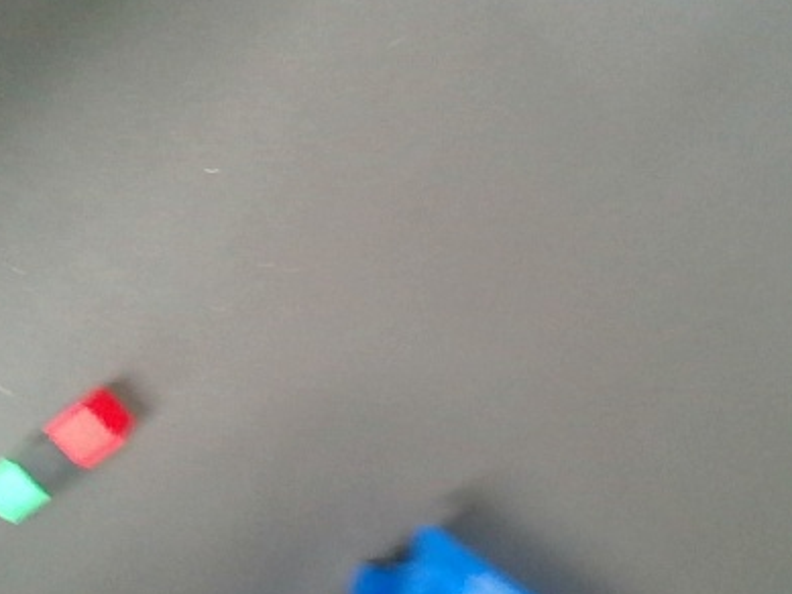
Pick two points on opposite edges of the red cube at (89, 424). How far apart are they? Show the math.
Actual size ≈ 4.1 cm
Endpoints: (72, 404), (113, 452)
Size in pixels = sqrt((113 - 72)^2 + (452 - 404)^2) = 63 px
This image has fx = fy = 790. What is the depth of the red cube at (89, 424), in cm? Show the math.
Distance = focal length * actual size / size in pixels = 790 * 4.1 / 63 = 51.4 cm
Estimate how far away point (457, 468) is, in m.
0.59
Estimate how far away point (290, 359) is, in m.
0.55
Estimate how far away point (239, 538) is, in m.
0.59
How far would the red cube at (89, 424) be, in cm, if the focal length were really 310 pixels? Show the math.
Distance = focal length * actual size / size in pixels = 310 * 4.1 / 63 = 20.2 cm
